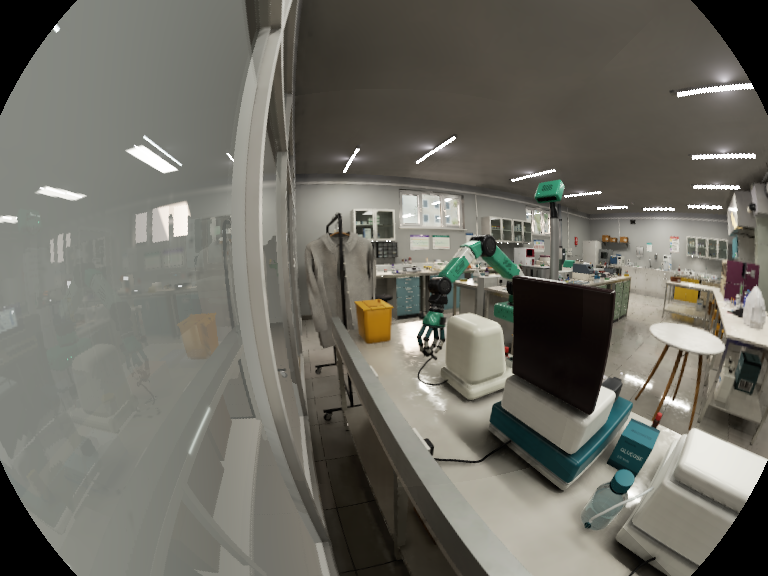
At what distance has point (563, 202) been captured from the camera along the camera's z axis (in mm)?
6243

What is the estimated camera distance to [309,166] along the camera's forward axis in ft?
12.970

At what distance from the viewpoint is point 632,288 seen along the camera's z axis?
5650 mm

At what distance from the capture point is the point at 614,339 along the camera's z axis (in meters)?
2.691

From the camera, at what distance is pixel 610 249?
6.793m

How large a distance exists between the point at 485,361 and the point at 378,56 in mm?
2118

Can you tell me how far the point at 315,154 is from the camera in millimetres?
3426

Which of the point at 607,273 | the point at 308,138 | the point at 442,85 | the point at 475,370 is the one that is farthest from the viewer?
the point at 607,273

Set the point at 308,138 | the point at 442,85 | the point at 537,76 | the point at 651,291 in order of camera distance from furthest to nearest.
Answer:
the point at 651,291, the point at 308,138, the point at 442,85, the point at 537,76

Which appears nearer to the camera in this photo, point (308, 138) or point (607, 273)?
point (308, 138)

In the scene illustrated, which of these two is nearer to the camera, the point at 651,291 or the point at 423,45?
the point at 423,45

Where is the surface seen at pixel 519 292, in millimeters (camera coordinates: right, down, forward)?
(287, 10, 485)

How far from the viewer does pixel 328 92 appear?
1830 mm

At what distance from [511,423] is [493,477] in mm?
142

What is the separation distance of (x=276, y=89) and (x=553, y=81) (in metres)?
2.232

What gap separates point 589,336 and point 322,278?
5.115ft

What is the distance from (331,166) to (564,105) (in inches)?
145.71

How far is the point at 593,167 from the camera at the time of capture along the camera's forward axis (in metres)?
3.030

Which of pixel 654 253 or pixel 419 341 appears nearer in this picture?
pixel 419 341

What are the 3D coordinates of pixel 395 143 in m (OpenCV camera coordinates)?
(0.163, -2.046, 3.193)

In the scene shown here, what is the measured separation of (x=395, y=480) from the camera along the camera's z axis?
0.558 m

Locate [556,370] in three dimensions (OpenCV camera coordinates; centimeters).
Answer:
(34.6, 16.5, 40.8)

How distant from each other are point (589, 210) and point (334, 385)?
9851 mm
